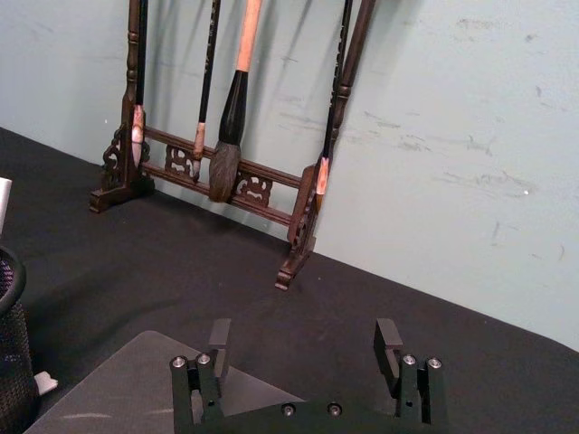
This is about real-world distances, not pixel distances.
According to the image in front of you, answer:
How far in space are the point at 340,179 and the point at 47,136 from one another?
0.496 meters

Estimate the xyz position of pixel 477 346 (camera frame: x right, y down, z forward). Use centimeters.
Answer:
(18.6, 12.7, 34.7)

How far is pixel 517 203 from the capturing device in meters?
0.349

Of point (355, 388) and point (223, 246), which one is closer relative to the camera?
point (355, 388)

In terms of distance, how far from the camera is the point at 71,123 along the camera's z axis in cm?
55.4

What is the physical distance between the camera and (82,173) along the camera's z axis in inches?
20.36

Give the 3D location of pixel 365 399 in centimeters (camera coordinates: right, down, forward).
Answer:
(5.9, 13.8, 26.8)

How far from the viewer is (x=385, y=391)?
278 millimetres

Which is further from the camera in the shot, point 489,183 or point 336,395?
point 489,183

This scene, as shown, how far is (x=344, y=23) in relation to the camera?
30.6 centimetres

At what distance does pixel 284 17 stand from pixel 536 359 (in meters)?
0.434

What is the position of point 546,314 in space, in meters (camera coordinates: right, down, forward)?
(0.272, 0.102, 0.370)

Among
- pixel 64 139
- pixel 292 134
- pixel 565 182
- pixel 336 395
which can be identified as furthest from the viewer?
pixel 64 139

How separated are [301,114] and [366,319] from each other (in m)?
0.235

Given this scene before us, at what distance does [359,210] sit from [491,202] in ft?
0.445

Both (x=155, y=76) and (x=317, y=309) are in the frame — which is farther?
(x=155, y=76)

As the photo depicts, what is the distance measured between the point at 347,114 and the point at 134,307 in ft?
0.938

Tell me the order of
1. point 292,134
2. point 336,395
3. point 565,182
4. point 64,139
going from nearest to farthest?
point 336,395
point 565,182
point 292,134
point 64,139

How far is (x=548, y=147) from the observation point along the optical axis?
32.4 centimetres

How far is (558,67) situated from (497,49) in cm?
5.2

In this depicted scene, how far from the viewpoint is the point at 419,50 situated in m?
0.341

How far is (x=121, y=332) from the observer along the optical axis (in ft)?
0.911

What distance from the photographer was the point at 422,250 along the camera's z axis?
401 millimetres
